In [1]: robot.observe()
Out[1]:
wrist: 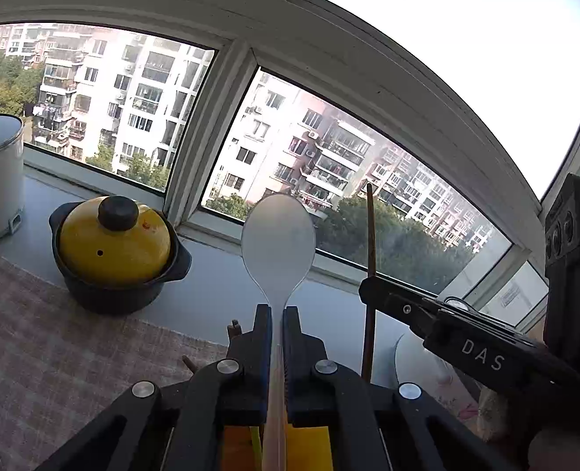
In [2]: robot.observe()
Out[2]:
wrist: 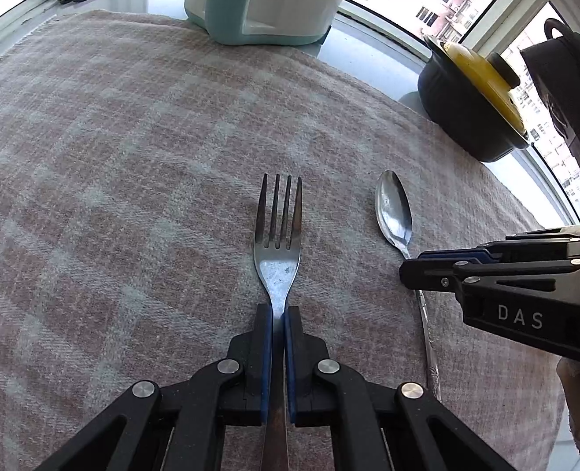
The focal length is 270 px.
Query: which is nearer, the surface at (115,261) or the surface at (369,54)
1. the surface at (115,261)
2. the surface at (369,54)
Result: 1. the surface at (115,261)
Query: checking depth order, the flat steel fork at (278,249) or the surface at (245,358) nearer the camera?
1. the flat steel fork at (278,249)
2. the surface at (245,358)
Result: 2. the surface at (245,358)
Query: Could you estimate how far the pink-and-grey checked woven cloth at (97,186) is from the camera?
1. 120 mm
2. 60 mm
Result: 1. 120 mm
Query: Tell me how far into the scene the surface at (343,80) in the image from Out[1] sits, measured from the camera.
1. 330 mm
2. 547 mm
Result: 1. 330 mm
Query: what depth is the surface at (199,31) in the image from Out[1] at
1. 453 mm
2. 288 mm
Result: 2. 288 mm
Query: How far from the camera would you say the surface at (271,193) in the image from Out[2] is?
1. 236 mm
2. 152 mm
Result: 2. 152 mm
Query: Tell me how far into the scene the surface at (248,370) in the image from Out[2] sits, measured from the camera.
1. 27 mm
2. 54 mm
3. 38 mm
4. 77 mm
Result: 4. 77 mm
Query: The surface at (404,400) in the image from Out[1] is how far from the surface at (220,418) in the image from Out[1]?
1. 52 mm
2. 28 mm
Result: 1. 52 mm
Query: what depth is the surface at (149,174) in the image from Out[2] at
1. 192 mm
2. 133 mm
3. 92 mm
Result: 2. 133 mm
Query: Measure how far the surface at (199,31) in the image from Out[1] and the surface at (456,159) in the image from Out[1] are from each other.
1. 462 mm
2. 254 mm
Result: 1. 462 mm
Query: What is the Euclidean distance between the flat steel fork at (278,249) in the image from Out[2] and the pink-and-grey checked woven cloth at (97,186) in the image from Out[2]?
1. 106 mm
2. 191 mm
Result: 1. 106 mm
